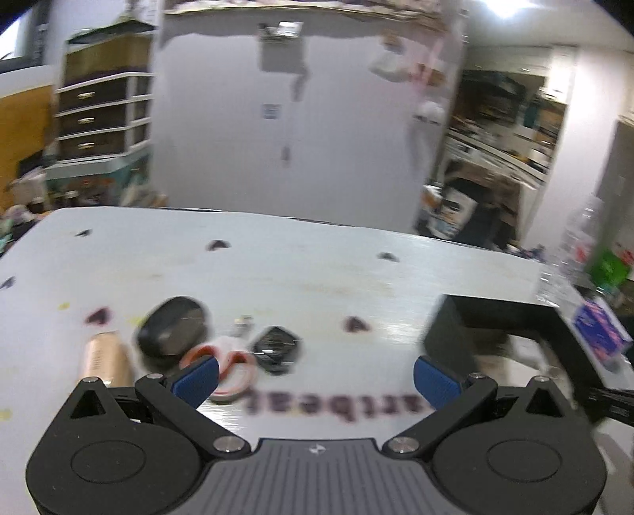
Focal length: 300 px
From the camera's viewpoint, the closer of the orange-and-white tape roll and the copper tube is the copper tube.
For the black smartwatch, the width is 41 mm.
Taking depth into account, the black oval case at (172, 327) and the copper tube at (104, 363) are 70 mm apart.
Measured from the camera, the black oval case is 231 mm away.
